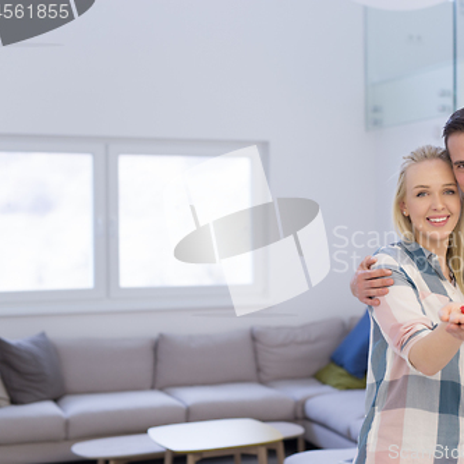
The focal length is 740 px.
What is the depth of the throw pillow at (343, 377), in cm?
506.2
